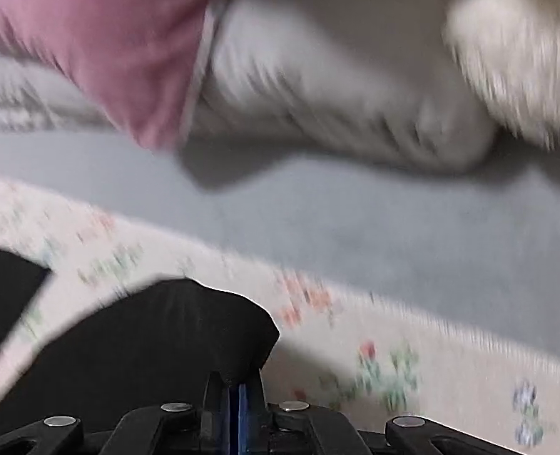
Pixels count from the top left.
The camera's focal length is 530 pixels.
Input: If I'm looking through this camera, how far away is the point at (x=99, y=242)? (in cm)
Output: I'd estimate 36 cm.
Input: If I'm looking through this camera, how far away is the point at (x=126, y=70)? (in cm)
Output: I'd estimate 30 cm.
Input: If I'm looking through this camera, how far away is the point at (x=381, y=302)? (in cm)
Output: I'd estimate 22 cm.
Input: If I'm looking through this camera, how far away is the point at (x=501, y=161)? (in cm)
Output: I'd estimate 25 cm.
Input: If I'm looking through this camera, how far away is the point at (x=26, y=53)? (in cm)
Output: I'd estimate 45 cm.
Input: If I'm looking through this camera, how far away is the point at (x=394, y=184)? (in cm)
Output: I'd estimate 28 cm.
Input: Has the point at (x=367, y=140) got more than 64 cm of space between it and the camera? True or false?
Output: false
